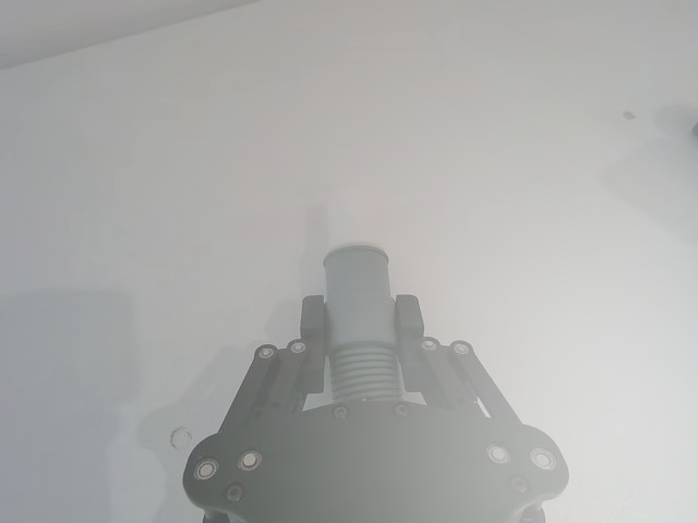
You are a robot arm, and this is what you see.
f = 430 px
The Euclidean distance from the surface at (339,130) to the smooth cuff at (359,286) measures 4.5 inches.
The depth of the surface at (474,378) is 5.2 inches.
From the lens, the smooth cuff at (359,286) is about 6.2 inches away.
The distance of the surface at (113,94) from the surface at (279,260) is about 6.0 inches.
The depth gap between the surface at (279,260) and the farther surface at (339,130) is 1.6 inches.
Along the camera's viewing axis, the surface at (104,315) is 7.2 inches out.
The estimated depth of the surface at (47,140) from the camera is 9.1 inches.
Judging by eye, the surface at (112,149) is 9.0 inches from the camera.
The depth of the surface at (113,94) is 9.8 inches.
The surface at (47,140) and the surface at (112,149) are 1.5 inches apart.
